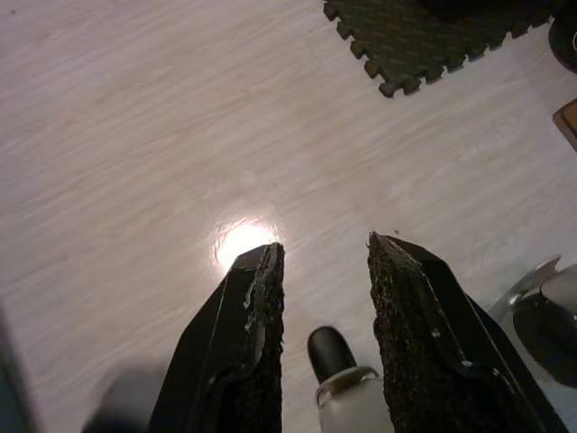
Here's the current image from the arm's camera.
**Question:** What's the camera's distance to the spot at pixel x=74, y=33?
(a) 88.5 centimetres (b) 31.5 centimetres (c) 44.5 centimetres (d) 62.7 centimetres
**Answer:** (a) 88.5 centimetres

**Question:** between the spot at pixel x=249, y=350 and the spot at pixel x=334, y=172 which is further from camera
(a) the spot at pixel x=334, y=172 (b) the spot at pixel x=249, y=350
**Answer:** (a) the spot at pixel x=334, y=172

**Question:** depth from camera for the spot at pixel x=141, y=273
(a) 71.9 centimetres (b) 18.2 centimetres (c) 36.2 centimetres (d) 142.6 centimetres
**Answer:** (a) 71.9 centimetres

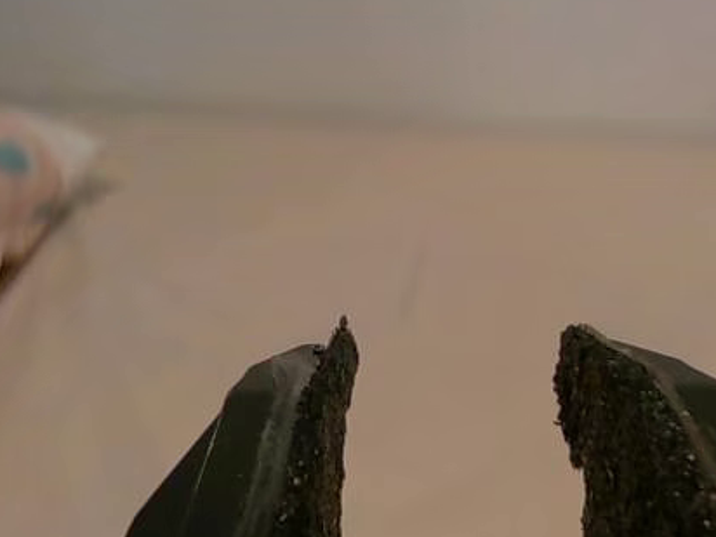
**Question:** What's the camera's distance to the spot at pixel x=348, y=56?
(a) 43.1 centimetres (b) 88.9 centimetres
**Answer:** (b) 88.9 centimetres

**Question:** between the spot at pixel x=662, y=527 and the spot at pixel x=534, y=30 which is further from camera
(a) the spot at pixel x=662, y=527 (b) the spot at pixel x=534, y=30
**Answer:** (b) the spot at pixel x=534, y=30

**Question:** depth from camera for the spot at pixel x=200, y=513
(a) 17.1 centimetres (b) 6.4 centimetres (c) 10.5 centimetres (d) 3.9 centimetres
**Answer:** (b) 6.4 centimetres

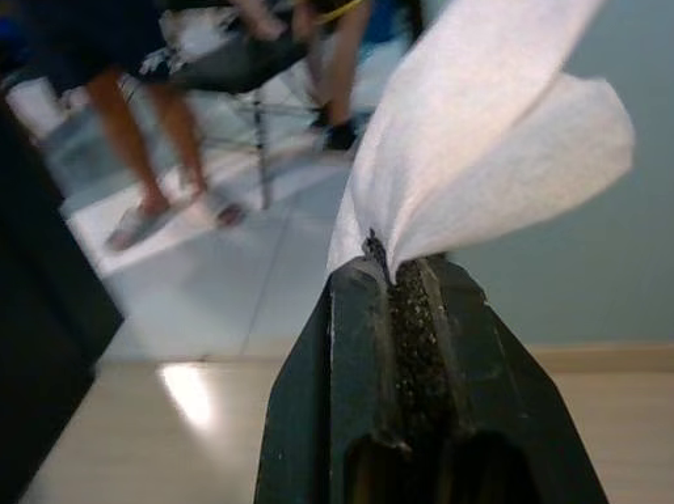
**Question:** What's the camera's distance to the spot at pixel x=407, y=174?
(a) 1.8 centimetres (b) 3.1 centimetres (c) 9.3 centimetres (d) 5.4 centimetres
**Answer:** (c) 9.3 centimetres

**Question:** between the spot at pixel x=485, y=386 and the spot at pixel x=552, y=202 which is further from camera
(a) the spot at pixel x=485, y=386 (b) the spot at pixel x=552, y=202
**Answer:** (b) the spot at pixel x=552, y=202

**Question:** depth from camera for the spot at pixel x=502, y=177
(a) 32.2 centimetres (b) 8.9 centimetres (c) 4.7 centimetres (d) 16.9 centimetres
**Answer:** (b) 8.9 centimetres

